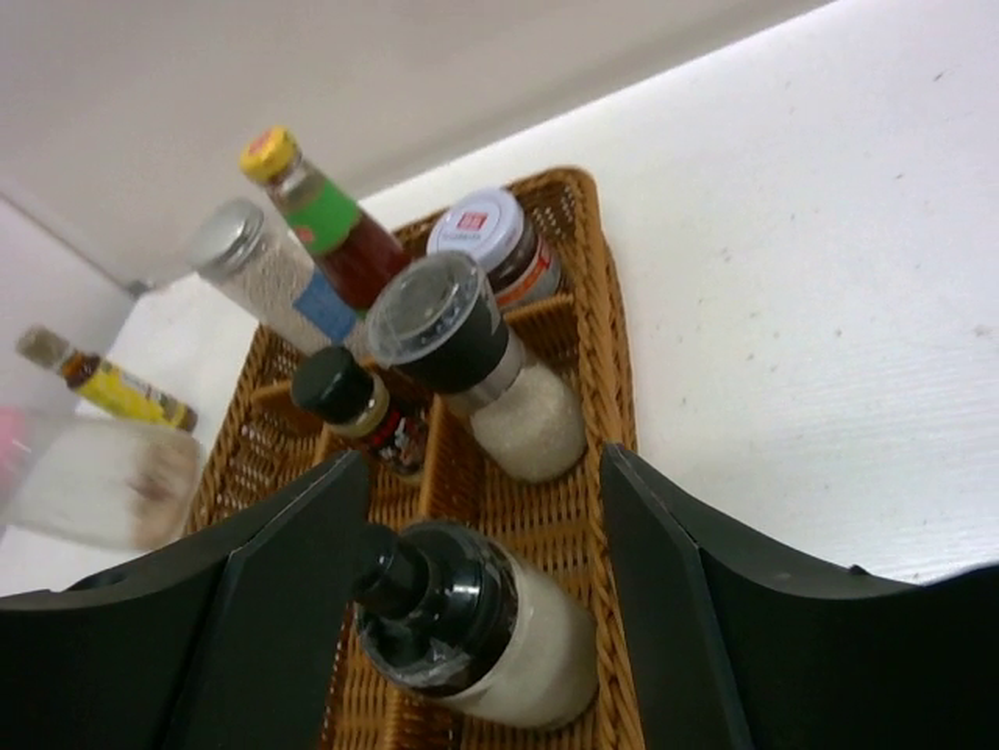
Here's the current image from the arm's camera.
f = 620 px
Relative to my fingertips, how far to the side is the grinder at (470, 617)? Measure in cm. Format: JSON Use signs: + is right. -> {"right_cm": -0.6}
